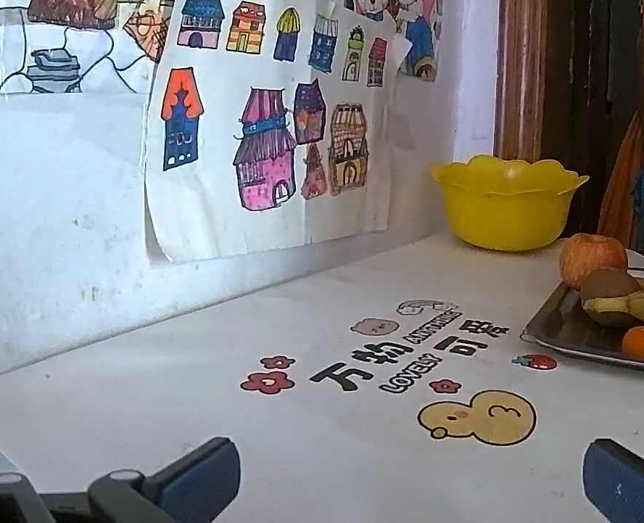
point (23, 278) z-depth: 0.315 m
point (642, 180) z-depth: 1.144 m
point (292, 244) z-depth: 0.523 m
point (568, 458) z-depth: 0.226 m
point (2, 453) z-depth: 0.225 m
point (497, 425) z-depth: 0.261 m
